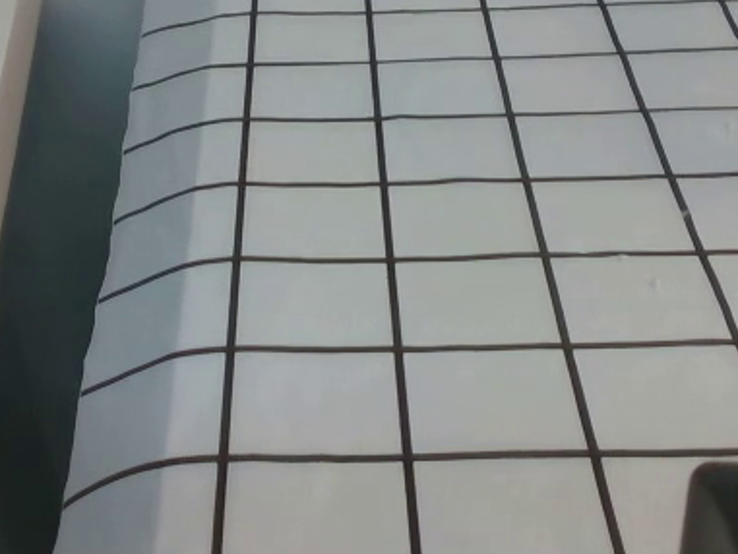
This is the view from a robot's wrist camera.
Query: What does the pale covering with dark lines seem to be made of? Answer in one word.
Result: Fabric
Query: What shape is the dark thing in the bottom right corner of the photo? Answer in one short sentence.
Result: It looks like a block with a rounded top corner.
Query: For this image, determine the depth of the gridded table at x=475, y=258. Report lengths in mm. Use a full sentence.
Result: The camera is separated from the gridded table at x=475, y=258 by 416 millimeters.
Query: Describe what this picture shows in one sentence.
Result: A pale surface with a dark grid pattern drapes over an edge on the left, and part of a dark object shows in the bottom right corner.
Query: how far between the point at x=113, y=6 and the gridded table at x=475, y=258
Report lengths in mm. Use a full sentence.
Result: The segment joining the point at x=113, y=6 and the gridded table at x=475, y=258 has a length of 296 millimeters.
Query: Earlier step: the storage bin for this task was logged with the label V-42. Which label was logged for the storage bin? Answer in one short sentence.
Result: The storage bin was logged with the label V-42.
Query: How far is the point at x=113, y=6 from me, looking through this camera, in mm? Use a full sentence.
Result: The camera sees the point at x=113, y=6 at a depth of 615 millimeters.
Query: So how far away from us is the point at x=731, y=188 in this picture, in mm? Use a full sentence.
Result: The point at x=731, y=188 appears at a camera distance of 451 millimeters.
